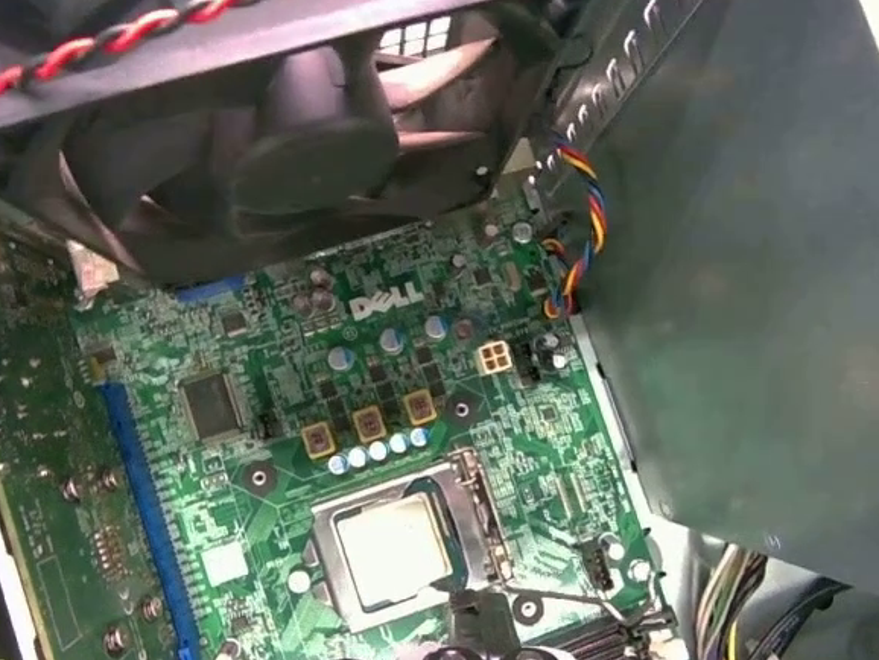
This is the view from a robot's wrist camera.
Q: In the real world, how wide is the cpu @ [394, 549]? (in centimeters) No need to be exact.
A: 3 cm
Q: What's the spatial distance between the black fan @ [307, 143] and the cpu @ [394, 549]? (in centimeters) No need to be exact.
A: 14 cm
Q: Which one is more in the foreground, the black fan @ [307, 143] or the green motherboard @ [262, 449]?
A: the black fan
